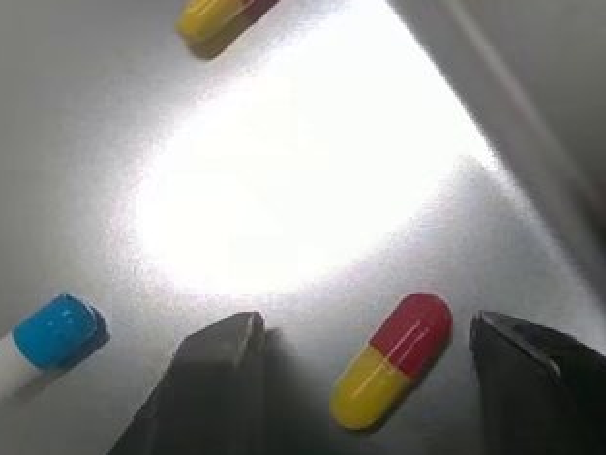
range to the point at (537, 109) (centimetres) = 10.6
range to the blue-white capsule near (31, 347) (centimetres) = 10.6
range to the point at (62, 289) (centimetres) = 11.3
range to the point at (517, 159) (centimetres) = 10.7
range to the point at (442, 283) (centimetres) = 10.6
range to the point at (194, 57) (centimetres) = 11.8
